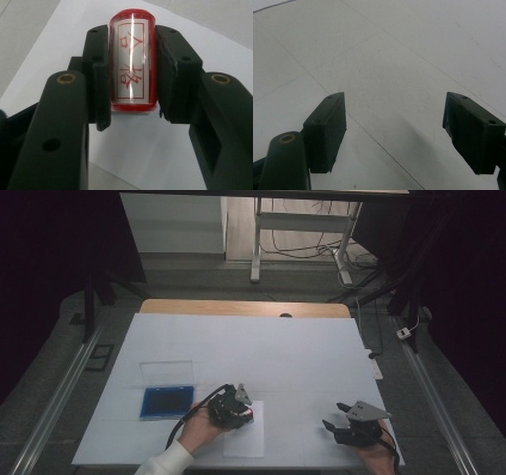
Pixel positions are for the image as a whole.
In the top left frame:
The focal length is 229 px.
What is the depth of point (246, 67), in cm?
13.8
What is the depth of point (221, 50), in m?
0.140
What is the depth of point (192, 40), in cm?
14.0
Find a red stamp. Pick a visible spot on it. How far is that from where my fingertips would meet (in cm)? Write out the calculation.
Where the fingertips would meet: at (125, 57), depth ≈ 10.8 cm
Red stamp: at (132, 61), depth ≈ 10.4 cm
Ahead = object depth - fingertip depth = 10.4 - 10.8 = -0.4 cm
Right of the fingertips ≈ 0.3 cm
Down from the fingertips ≈ 0.2 cm
Straight-line distance = √(ahead² + right² + down²) = √((-0.4)² + 0.3² + 0.2²) = 0.5 cm
